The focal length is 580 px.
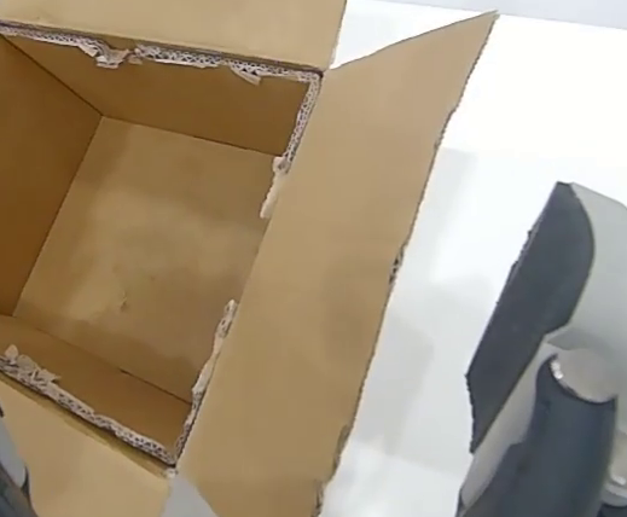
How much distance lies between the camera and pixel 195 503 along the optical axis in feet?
1.50

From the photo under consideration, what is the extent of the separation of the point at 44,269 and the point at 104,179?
10.1cm

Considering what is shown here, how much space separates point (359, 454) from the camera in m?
0.43

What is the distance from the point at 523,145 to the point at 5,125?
1.407ft

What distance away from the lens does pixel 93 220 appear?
0.54 m

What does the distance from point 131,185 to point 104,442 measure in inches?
11.15

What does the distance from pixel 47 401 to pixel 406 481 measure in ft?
0.78

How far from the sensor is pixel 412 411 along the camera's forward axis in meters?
0.43

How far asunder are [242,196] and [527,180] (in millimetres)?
229

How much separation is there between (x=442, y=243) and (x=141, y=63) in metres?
0.26

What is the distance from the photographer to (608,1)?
107.6 cm

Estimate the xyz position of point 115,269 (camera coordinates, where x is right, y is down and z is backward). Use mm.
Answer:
(-184, 20, -523)

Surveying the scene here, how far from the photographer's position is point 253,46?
344 millimetres

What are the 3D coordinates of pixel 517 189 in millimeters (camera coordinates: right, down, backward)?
(146, -44, -440)

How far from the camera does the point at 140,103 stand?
1.628ft

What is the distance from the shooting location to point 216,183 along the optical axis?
513 millimetres

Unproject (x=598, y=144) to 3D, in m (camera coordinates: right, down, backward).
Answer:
(0.203, -0.076, -0.430)

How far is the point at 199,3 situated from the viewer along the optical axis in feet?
1.18
